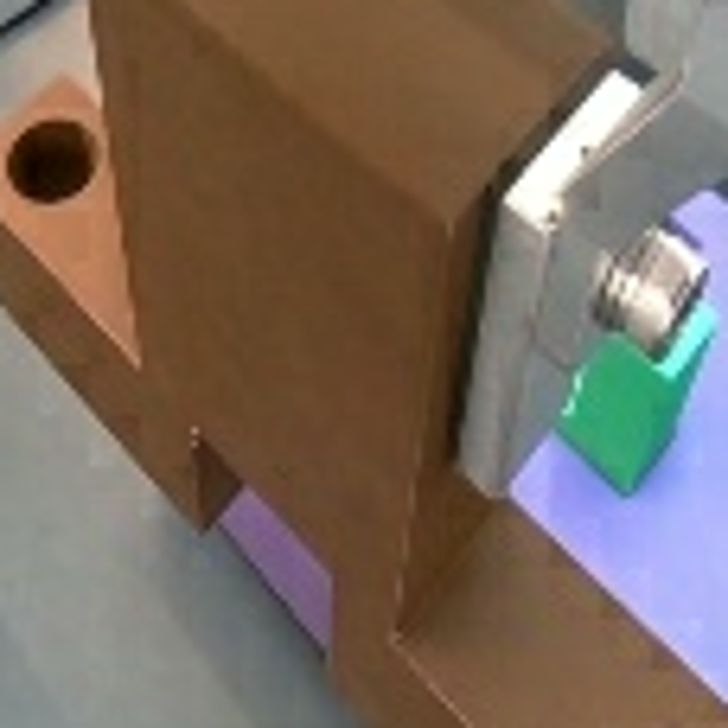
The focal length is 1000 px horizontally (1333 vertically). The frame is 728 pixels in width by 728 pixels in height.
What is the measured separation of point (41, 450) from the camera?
1.447ft

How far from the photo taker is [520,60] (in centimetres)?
11.5

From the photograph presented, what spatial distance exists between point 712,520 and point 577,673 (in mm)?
246

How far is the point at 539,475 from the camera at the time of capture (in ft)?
1.271

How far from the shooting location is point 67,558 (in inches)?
16.38

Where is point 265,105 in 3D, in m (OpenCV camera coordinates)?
(-0.011, -0.022, 0.114)

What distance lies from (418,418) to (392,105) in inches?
1.11

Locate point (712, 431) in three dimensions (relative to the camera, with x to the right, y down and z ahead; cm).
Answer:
(13.6, 2.0, 40.3)

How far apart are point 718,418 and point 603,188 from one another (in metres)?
0.327

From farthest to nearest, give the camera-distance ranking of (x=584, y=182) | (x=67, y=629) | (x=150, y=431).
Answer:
(x=67, y=629) > (x=150, y=431) > (x=584, y=182)

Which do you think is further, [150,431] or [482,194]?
[150,431]

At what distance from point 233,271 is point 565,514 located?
0.265 meters

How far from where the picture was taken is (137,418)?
0.191 metres

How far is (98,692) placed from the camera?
0.389 m

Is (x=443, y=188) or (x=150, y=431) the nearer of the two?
(x=443, y=188)

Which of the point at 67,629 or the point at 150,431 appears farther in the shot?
the point at 67,629

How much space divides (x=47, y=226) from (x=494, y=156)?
0.116 m

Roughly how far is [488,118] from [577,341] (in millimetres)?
21

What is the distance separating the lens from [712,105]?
9.3 centimetres

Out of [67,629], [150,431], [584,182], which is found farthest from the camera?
[67,629]

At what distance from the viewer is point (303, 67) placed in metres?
0.113

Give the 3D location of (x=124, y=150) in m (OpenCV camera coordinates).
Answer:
(-0.035, -0.023, 0.144)

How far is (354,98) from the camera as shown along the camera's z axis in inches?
4.35
